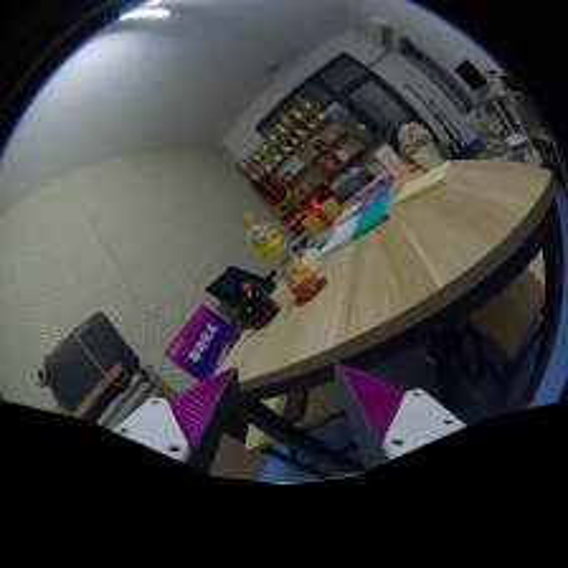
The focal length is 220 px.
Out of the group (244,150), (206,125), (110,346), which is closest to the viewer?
(110,346)

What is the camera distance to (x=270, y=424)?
50.1cm

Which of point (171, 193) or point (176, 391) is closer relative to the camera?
point (176, 391)

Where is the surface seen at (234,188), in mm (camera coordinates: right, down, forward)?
(-768, -1456, 3179)

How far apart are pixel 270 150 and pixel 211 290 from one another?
268.3 centimetres

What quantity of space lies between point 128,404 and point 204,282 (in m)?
1.395

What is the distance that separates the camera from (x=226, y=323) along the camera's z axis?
1973 millimetres

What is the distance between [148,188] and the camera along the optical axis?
1.997 m

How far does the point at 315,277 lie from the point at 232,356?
30.3cm

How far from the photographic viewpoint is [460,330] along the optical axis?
784mm

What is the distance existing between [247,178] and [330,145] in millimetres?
1546

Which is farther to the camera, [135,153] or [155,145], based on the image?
[155,145]

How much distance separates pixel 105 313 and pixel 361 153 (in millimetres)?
3700

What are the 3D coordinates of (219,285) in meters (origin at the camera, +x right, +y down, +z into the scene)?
(-0.552, 0.022, 1.845)

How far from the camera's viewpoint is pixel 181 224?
7.067 feet

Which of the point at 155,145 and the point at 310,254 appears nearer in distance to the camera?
the point at 310,254

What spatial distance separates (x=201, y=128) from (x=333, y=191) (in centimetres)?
235.4

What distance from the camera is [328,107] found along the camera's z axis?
2765 millimetres

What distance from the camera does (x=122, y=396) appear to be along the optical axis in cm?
81.2

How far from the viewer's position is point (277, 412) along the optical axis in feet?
2.299

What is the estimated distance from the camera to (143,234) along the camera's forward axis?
5.773 feet

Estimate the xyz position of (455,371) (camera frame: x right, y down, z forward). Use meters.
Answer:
(0.723, 0.376, 0.661)

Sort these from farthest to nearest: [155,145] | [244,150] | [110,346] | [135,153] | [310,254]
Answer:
1. [244,150]
2. [155,145]
3. [135,153]
4. [110,346]
5. [310,254]
